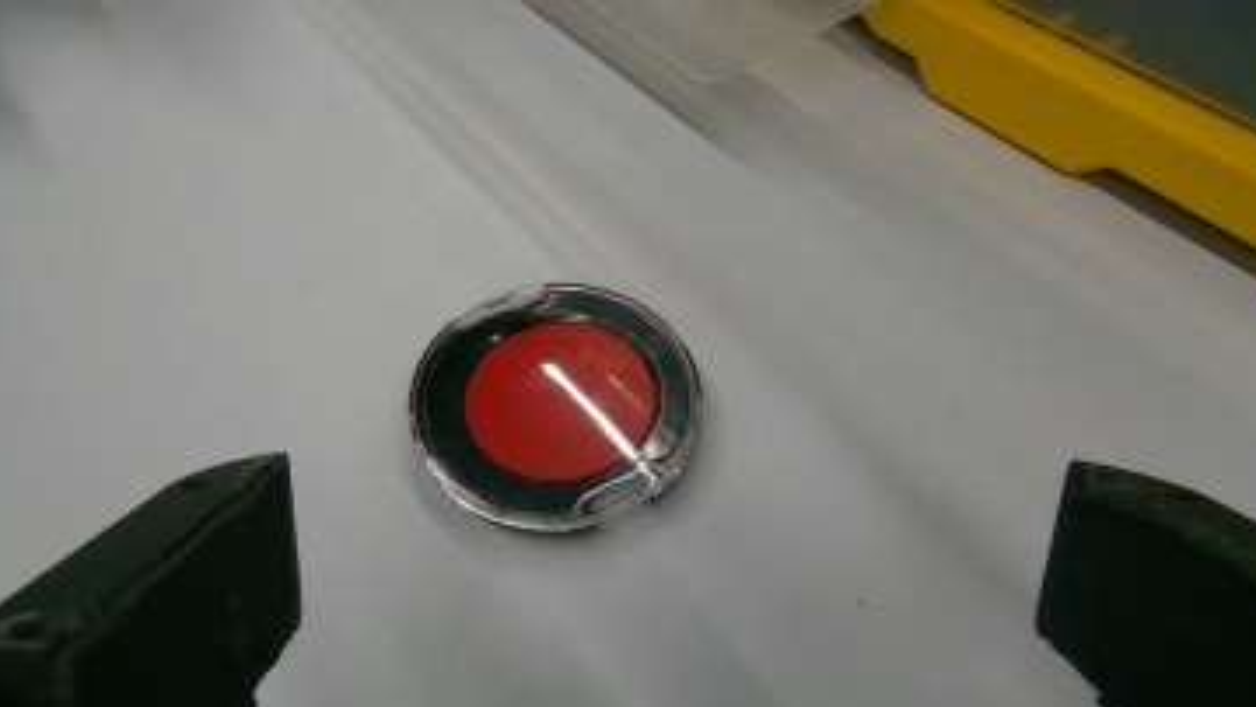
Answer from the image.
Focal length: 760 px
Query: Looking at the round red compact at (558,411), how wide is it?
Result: I'd estimate 0.061 m.
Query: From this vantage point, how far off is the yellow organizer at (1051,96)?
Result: 0.202 m or so.
